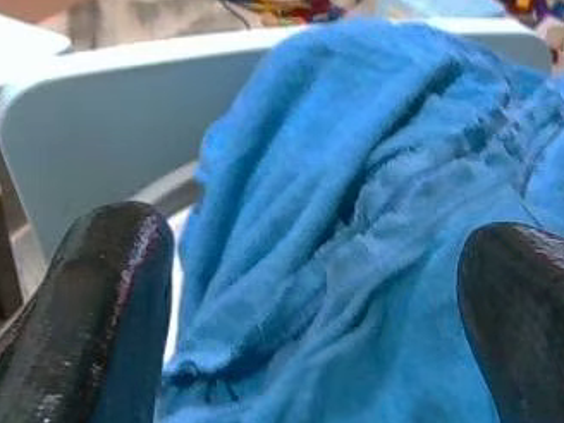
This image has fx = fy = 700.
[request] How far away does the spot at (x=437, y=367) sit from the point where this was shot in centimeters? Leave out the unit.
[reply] 24.0
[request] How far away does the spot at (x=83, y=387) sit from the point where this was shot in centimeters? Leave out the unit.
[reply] 6.1
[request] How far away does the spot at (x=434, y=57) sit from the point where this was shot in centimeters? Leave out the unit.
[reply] 32.4
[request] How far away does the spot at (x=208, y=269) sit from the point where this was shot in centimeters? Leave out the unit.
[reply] 29.8
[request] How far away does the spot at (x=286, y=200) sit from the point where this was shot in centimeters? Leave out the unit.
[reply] 28.2
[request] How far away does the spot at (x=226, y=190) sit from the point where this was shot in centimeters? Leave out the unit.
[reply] 30.9
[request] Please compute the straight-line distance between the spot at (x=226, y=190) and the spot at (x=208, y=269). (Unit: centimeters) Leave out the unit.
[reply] 3.6
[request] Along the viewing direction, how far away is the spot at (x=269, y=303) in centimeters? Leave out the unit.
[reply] 26.1
